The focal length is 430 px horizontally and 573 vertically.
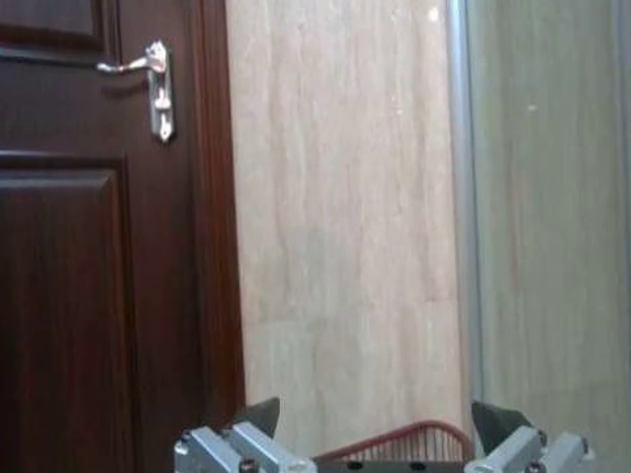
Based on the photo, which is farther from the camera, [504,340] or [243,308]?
[504,340]

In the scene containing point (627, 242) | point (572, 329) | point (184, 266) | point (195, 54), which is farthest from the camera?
point (184, 266)

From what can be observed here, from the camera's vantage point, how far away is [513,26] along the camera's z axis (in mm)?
890

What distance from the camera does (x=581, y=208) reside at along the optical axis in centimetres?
71.3

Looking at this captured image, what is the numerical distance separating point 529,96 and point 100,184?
85.4 centimetres

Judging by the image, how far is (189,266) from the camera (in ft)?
2.98

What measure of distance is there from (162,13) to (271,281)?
1.533 feet

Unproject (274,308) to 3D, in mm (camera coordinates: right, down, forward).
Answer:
(-79, 106, 856)

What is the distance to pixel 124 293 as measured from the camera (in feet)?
2.90

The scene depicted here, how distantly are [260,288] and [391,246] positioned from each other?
0.29 meters

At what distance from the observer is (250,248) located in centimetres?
85.0

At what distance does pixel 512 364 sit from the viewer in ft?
3.15

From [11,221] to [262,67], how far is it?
19.93 inches

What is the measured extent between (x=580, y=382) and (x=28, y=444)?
1.01 metres

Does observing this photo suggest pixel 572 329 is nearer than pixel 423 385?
Yes

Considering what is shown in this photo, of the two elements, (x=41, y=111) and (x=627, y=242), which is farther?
(x=41, y=111)

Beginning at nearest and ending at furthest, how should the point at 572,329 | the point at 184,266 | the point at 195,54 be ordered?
the point at 572,329 < the point at 195,54 < the point at 184,266

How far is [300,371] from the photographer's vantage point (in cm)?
86.5

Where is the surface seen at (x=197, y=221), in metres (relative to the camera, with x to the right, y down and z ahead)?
(-0.217, -0.020, 0.834)

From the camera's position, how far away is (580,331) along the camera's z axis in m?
0.71

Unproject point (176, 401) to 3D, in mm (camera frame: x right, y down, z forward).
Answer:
(-282, 255, 900)

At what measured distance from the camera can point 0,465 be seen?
82.3cm

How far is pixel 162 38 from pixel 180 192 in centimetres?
23.6
